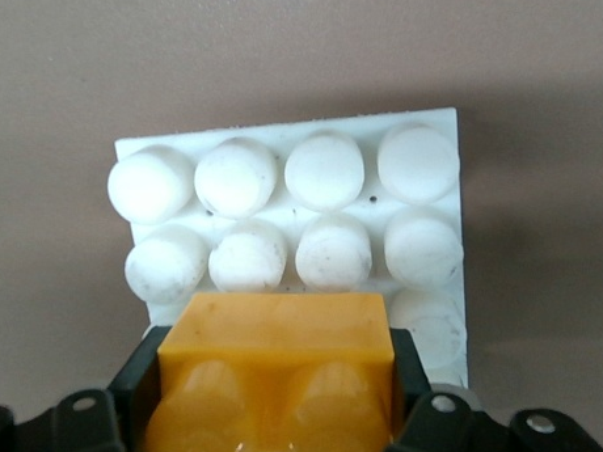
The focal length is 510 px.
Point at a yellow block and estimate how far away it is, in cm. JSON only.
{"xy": [272, 375], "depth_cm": 13.4}
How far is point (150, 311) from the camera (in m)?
0.204
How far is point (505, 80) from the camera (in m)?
0.182
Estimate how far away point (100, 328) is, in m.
0.220
